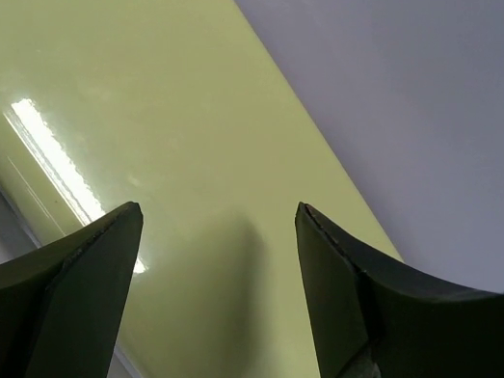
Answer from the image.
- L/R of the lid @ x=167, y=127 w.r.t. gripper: Left.
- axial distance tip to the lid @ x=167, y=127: 38 millimetres.
